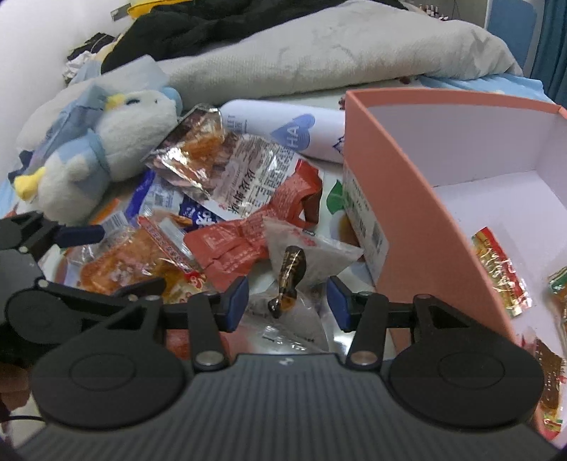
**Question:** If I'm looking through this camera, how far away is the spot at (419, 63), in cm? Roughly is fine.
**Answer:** Looks like 37 centimeters.

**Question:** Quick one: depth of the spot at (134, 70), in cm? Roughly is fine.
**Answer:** That's 25 centimeters.

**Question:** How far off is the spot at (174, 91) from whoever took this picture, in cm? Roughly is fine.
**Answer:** Estimated at 34 centimeters.

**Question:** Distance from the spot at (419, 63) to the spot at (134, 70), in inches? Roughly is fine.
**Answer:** 18 inches or so.

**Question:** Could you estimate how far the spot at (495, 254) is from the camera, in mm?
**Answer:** It's about 182 millimeters away.

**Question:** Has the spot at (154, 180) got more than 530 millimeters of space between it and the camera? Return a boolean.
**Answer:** false

